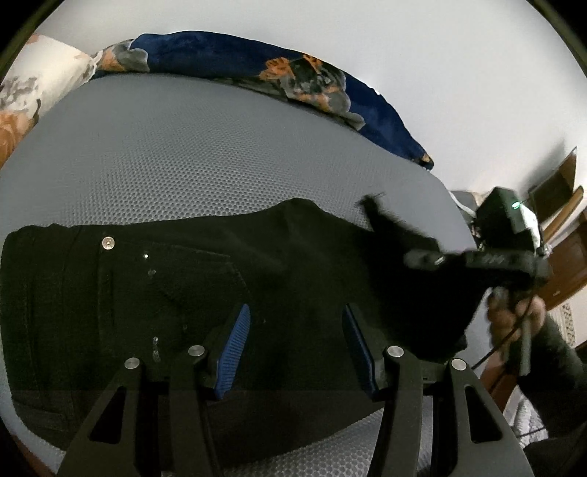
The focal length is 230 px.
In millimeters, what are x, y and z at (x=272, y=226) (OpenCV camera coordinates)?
(-20, -20, 213)

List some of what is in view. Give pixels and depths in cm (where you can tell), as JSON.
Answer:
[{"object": "blue floral blanket", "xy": [286, 73], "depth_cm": 37.8}, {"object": "grey mesh mattress", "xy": [183, 157]}]

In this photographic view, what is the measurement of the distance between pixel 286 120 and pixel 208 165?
22.3 centimetres

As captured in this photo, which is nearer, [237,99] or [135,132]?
[135,132]

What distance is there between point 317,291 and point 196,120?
0.968 feet

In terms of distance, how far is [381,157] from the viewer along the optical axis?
0.505 metres

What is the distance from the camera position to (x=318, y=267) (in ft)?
0.728

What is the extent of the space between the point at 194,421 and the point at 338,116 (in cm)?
60.1

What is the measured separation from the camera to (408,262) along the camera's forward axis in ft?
0.755

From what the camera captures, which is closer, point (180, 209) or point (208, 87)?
point (180, 209)

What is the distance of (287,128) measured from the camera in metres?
0.369

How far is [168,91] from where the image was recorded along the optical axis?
28.9 cm

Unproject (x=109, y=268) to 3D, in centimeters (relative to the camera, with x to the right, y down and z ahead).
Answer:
(-12.3, 1.4, 11.3)

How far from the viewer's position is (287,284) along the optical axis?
19.5 cm

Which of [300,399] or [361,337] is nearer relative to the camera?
[361,337]

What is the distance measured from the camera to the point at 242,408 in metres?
0.130

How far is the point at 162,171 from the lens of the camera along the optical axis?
0.690ft

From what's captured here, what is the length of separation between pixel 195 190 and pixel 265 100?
1.029 ft
